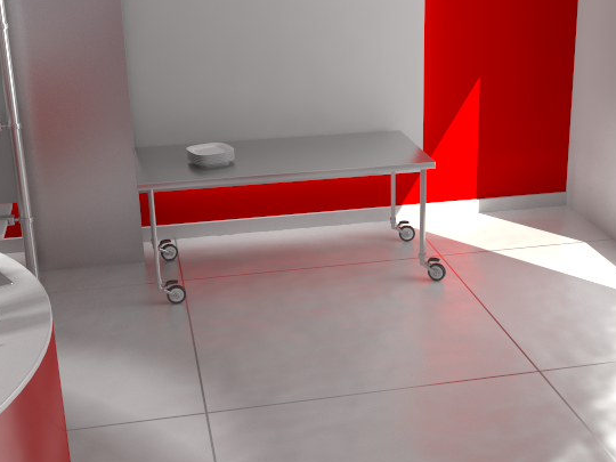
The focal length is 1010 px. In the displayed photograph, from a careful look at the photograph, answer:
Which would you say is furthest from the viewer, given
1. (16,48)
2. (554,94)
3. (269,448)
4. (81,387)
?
(554,94)

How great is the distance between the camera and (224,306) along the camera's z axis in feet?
17.5

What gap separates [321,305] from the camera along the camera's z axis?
5305 mm

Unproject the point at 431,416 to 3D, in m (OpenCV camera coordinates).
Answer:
(0.52, 0.78, 4.19)

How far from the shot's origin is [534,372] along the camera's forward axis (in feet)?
14.8

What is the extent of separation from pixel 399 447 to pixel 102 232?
257 cm

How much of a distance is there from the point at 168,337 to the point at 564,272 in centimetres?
224

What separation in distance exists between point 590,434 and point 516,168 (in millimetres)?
2874

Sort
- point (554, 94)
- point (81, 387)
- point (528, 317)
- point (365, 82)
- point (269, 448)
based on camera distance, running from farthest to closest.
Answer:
point (554, 94) → point (365, 82) → point (528, 317) → point (81, 387) → point (269, 448)

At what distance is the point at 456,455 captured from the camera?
12.8 feet

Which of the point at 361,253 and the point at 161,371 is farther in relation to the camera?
the point at 361,253

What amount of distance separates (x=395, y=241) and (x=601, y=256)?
1238 millimetres

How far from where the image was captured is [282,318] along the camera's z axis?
5.16 m

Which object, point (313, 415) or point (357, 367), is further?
point (357, 367)

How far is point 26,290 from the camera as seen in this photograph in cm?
333

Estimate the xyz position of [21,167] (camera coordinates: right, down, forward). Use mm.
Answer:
(-1489, -332, 5386)

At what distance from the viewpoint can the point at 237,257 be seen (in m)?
6.00

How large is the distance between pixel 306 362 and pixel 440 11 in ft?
8.44

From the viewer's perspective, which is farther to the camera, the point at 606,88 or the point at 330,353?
the point at 606,88

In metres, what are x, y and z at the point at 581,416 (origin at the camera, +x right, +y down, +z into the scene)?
(1.14, 0.77, 4.14)

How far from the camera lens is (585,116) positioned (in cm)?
633

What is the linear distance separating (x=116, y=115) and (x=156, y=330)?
1.30 m

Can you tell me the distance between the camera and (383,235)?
6275 mm
